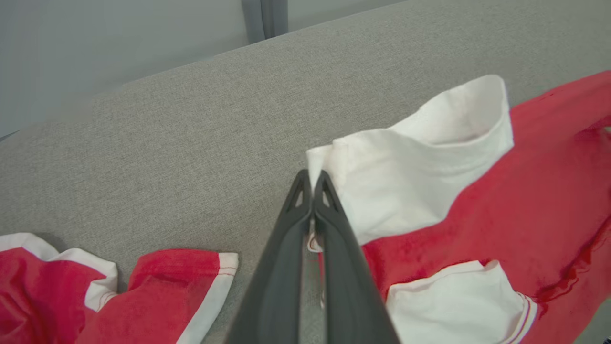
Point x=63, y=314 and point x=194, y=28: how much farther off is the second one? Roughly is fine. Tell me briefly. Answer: Just about 13 in.
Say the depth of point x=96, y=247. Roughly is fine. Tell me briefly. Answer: Around 8 in.
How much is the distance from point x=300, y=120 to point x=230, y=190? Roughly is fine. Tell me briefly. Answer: Somewhere around 4 in.
